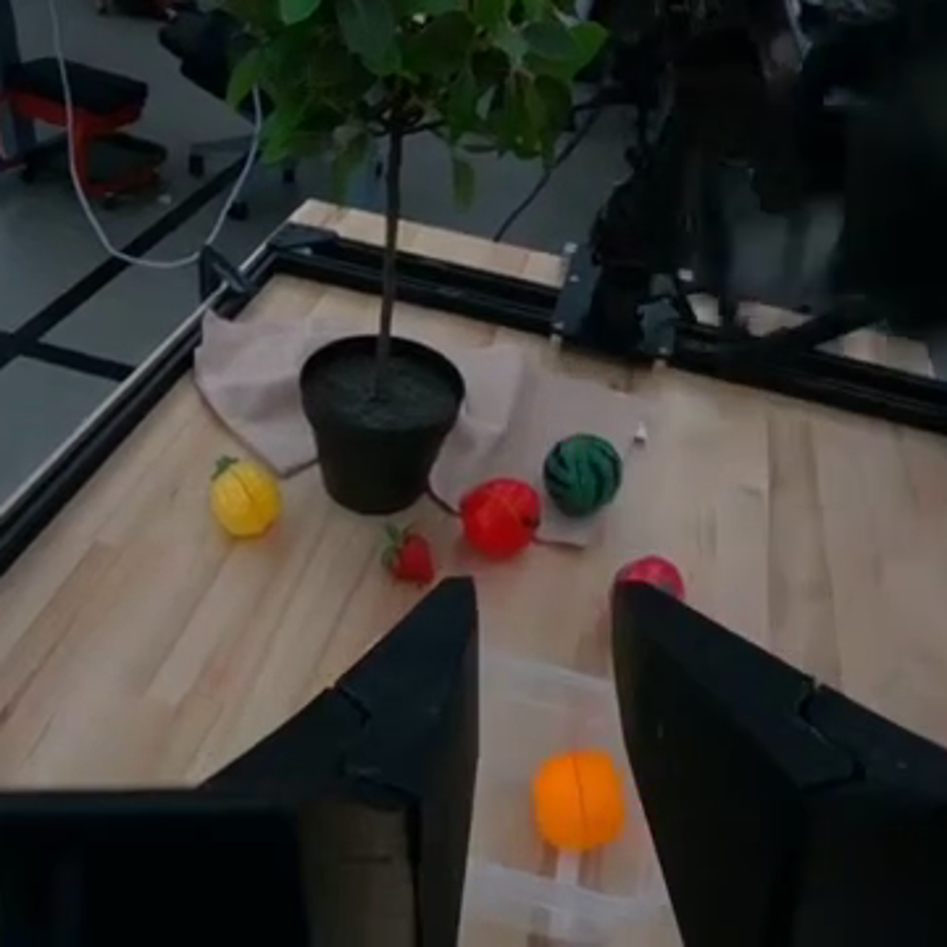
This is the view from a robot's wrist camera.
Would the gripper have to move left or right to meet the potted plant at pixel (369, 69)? Left
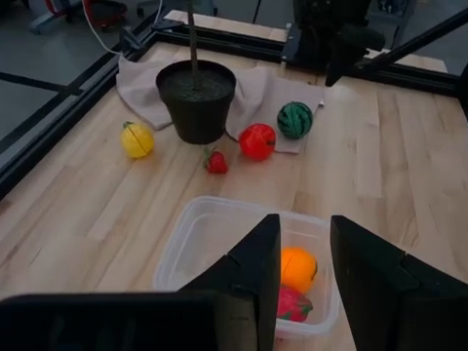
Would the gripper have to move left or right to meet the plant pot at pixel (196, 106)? Left
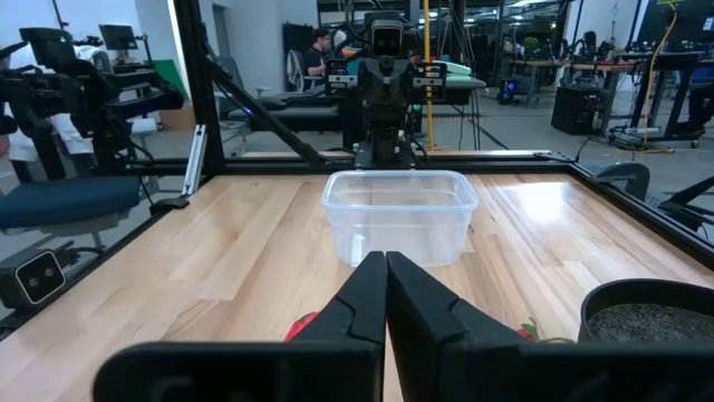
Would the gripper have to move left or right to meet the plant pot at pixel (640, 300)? Right
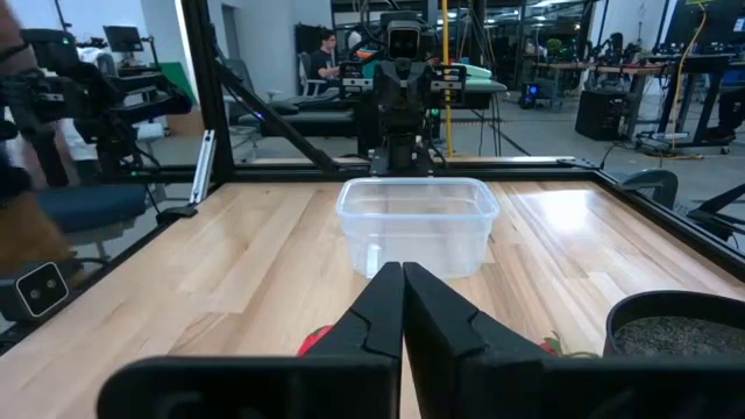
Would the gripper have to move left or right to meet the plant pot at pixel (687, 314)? Right
